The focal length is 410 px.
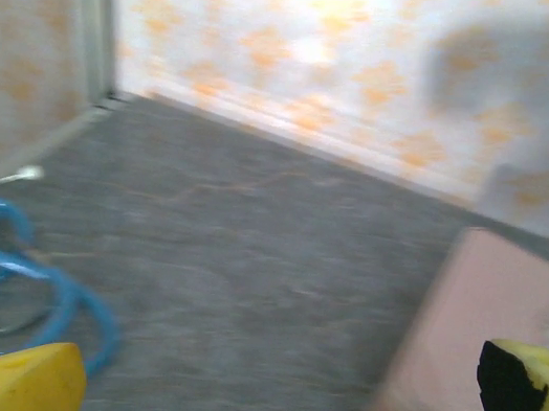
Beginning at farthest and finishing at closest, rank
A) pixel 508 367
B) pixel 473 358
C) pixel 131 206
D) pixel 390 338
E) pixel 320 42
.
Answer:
pixel 320 42 → pixel 131 206 → pixel 390 338 → pixel 473 358 → pixel 508 367

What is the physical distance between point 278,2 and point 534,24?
0.858 ft

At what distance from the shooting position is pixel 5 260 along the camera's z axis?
10.85 inches

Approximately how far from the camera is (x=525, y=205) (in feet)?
1.645

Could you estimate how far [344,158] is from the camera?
53.0cm

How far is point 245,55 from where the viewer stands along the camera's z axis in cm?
50.4

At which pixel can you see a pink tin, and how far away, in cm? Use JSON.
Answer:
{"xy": [488, 325], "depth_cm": 24.0}

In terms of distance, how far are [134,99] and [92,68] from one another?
73mm

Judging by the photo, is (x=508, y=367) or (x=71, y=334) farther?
(x=71, y=334)

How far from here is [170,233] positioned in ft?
1.188

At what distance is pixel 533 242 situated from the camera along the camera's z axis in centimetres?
47.1

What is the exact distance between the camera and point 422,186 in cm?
52.1

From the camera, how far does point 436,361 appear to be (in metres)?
0.213

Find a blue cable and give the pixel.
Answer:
[14, 263]

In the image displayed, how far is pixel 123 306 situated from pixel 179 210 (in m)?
0.117

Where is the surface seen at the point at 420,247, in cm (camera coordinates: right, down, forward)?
(14.9, 4.3, 42.0)

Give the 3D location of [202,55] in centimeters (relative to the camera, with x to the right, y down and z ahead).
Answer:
(-9.0, -18.9, 52.0)

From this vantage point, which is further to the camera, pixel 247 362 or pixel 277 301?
pixel 277 301

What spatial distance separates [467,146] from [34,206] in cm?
46.0
